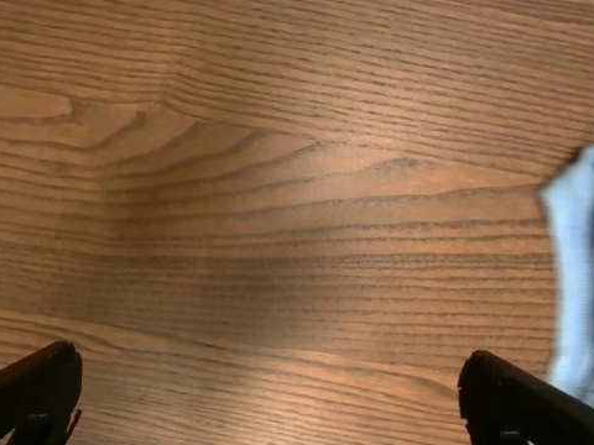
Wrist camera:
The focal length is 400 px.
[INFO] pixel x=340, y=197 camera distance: 22.2 cm.
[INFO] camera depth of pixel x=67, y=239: 21.4 cm.
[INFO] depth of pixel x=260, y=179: 21.7 cm.
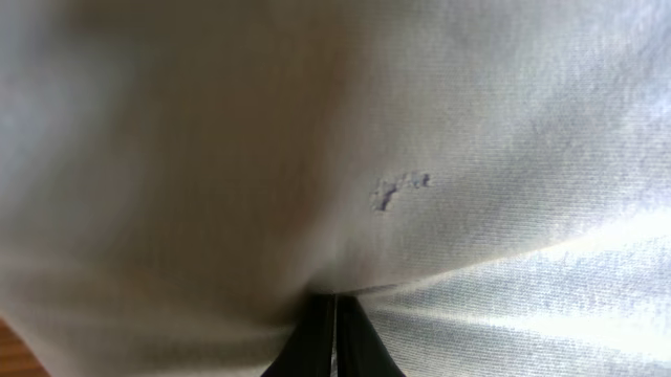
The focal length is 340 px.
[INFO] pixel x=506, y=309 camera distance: 10.0 cm.
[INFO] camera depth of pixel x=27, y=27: 7.5 cm.
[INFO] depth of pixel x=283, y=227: 8.9 cm.
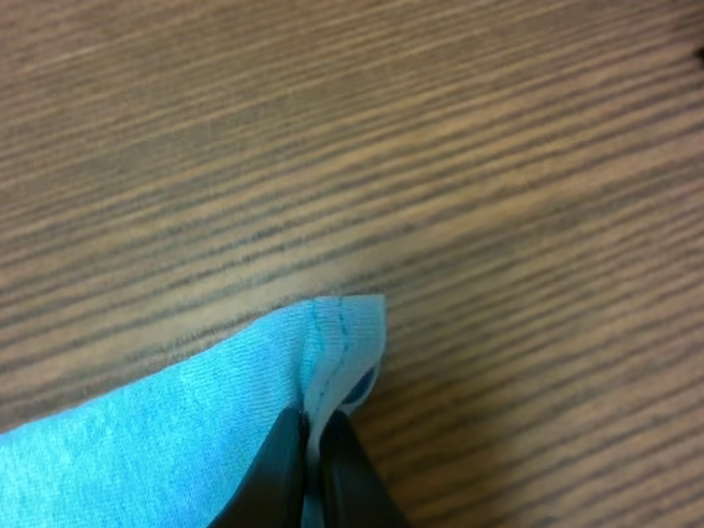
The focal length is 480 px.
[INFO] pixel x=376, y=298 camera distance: 10.7 cm.
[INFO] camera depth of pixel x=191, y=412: 9.6 cm.
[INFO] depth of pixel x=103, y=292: 10.4 cm.
